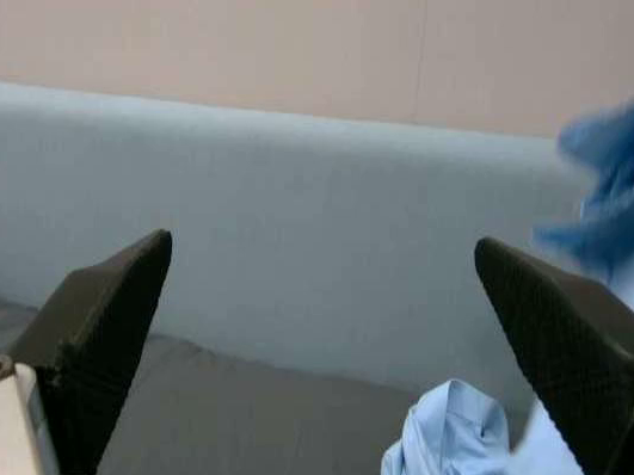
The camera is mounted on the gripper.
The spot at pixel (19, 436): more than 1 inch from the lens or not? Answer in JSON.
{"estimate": true}
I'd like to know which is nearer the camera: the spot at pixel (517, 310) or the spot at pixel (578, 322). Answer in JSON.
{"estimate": "spot at pixel (578, 322)"}
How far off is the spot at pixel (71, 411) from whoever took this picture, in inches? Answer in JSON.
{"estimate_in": 3}
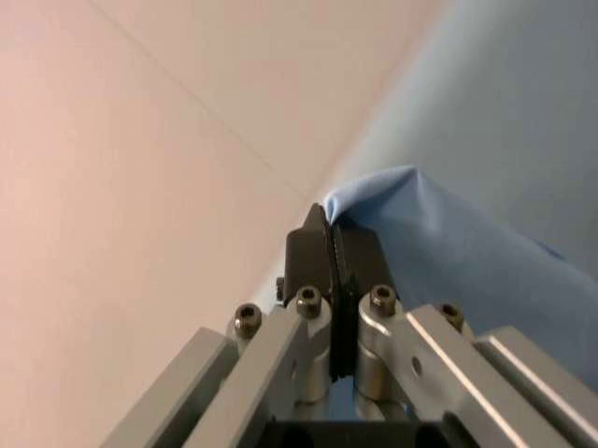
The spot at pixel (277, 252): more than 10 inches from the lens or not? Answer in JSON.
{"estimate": true}
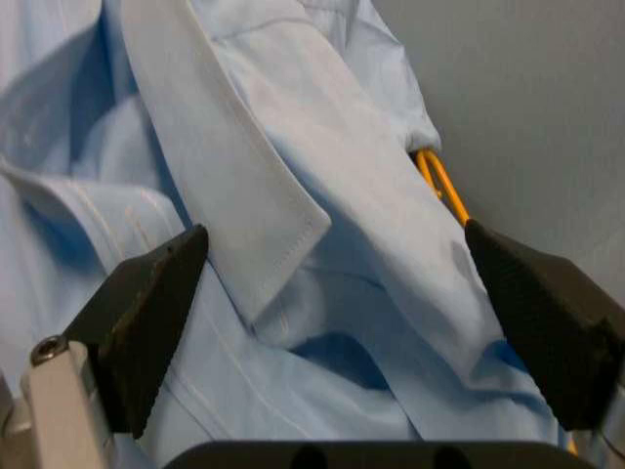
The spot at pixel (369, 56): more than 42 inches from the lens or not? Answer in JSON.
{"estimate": false}
